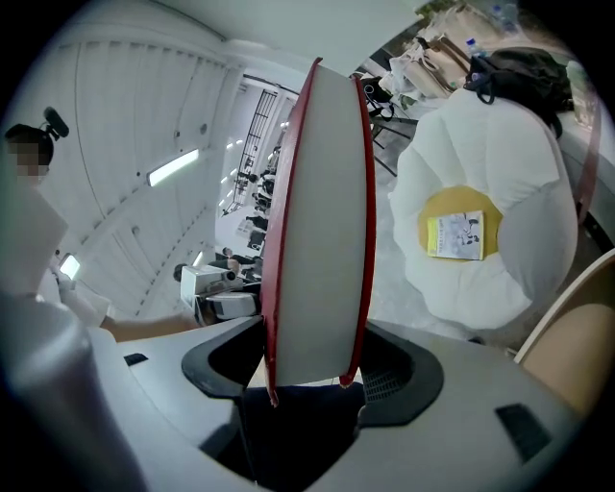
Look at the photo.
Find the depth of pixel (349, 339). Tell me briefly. The scene depth at pixel (349, 339) is 6.8 cm.
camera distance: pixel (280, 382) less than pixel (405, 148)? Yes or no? Yes.
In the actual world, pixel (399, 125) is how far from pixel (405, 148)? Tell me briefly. The 3D distance between pixel (399, 125) and pixel (405, 148) comes to 44.7 cm.
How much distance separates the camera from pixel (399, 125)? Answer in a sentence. The estimated depth of pixel (399, 125) from the camera is 120.1 cm.
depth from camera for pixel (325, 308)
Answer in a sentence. In this image, the depth of pixel (325, 308) is roughly 6.6 cm.
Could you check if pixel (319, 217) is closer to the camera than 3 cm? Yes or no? No.
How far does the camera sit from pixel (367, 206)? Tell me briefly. The range from the camera to pixel (367, 206) is 7.2 cm.
